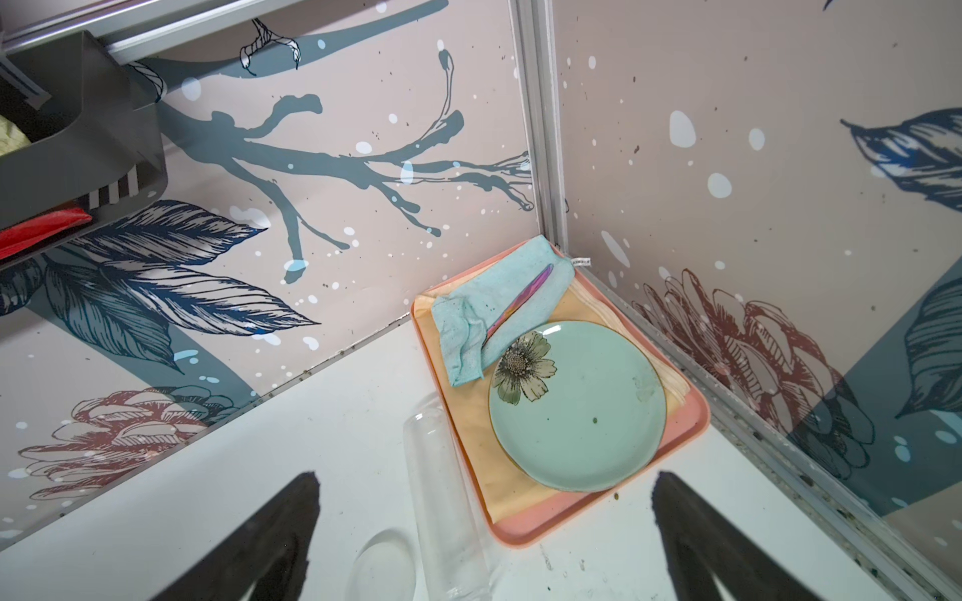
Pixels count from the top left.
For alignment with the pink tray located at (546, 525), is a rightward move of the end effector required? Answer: Yes.
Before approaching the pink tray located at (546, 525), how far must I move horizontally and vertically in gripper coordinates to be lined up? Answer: In the gripper's frame, pointing the fingers straight at the pink tray located at (546, 525) calls for a shift of 6 centimeters right and 25 centimeters down.
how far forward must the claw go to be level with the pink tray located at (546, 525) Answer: 14 centimeters forward.
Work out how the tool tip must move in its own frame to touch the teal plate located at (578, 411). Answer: It's 11 centimeters right, 20 centimeters down and 23 centimeters forward.
